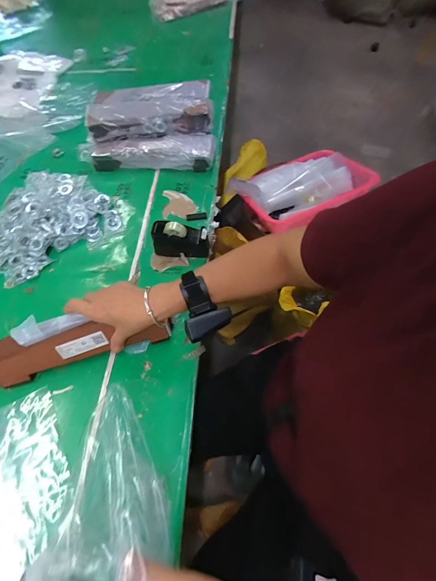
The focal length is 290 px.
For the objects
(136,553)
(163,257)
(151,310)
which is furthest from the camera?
(163,257)

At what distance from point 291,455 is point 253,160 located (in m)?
1.046

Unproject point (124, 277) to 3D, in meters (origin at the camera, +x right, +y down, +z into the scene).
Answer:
(-0.193, -0.026, 0.586)

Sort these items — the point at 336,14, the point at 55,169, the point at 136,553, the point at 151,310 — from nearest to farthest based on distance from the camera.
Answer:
the point at 136,553 → the point at 151,310 → the point at 55,169 → the point at 336,14

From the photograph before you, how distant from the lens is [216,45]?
959 mm

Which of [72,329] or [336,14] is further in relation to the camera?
[336,14]

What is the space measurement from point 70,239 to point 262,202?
1.682 ft

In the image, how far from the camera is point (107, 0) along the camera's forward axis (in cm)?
116.5

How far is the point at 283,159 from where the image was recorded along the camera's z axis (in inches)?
65.46

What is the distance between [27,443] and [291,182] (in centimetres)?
83.3

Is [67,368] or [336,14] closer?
[67,368]

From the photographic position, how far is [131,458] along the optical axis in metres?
0.340

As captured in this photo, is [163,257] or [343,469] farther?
[163,257]

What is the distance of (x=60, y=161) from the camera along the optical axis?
771mm

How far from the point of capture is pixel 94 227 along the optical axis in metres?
0.636

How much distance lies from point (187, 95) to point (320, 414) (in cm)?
74.4

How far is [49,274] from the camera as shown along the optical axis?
595mm

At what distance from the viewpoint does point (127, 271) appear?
592 mm

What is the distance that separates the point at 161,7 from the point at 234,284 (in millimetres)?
1231

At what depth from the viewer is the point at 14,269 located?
1.934ft

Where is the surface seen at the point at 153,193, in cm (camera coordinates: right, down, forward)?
(-15.5, -23.5, 68.9)

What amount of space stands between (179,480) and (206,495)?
0.672 m

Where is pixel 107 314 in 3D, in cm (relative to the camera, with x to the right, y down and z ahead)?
(-16.3, 3.5, 42.0)
